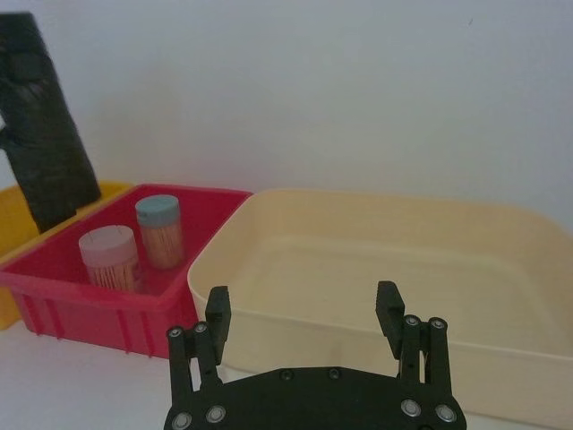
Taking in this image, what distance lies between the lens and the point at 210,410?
0.332ft

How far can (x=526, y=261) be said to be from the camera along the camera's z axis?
0.406 metres

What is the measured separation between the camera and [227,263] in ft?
1.233

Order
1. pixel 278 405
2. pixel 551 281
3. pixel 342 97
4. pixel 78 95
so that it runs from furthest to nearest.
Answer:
pixel 78 95 > pixel 342 97 > pixel 551 281 > pixel 278 405

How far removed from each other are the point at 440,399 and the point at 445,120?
393 millimetres

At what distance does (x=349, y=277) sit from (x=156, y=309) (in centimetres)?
22.1

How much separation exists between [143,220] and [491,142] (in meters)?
0.422

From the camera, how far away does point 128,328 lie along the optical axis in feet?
1.008

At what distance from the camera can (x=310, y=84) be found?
0.453 meters

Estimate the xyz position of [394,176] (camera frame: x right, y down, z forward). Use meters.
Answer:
(0.143, -0.053, 0.474)

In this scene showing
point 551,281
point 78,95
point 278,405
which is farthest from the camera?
point 78,95

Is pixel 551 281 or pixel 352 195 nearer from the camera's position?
pixel 551 281

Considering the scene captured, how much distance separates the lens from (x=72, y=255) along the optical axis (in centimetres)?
37.9

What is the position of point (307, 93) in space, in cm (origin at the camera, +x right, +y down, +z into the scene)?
(2.5, -15.8, 45.8)

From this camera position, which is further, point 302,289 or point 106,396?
point 302,289

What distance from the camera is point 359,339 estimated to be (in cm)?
22.3

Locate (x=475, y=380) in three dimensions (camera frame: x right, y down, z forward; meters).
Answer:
(0.126, 0.111, 0.234)

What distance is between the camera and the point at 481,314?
353mm

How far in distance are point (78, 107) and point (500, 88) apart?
0.614 metres

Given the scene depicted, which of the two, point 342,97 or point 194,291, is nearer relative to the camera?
point 194,291

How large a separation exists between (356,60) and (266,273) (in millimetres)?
280

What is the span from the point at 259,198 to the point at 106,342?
23.4 cm

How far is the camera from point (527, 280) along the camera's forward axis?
38.8cm
